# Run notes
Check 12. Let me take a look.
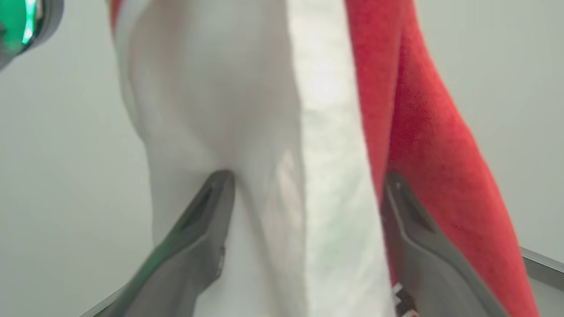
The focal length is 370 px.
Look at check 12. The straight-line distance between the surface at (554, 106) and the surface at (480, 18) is 16.7 cm.
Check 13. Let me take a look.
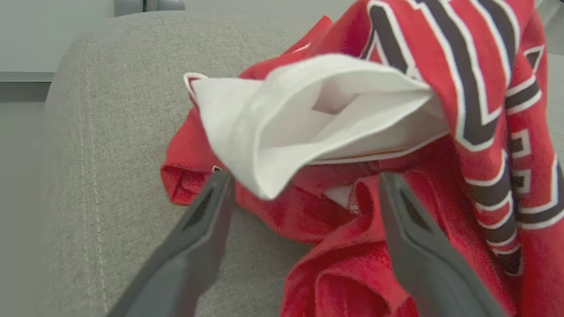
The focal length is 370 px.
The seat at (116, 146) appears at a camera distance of 24.1 cm.
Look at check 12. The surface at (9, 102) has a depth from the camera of 45.2 cm.
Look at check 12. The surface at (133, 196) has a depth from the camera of 62.6 cm.
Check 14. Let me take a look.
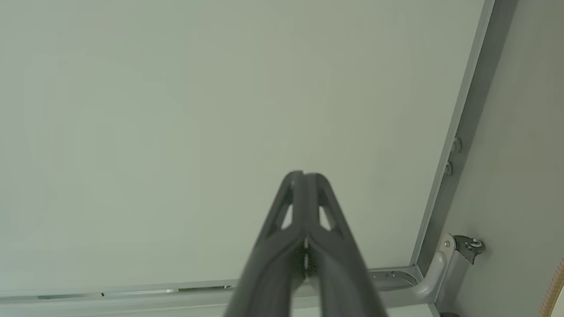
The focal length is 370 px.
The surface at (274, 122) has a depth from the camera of 74.6 cm.
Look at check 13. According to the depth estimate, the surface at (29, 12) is 55.6 cm from the camera.
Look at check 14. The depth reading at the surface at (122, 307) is 89.3 cm.
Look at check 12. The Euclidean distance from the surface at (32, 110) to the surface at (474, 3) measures 63.1 cm.
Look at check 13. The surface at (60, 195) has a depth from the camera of 24.0 cm.
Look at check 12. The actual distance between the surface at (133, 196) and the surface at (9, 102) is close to 23.6 cm.
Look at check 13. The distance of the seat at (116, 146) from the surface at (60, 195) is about 4.8 cm.
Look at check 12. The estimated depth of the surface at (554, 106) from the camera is 50.9 cm.
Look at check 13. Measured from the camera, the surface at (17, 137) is 60.2 cm away.
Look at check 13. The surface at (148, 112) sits 25.6 cm from the camera.
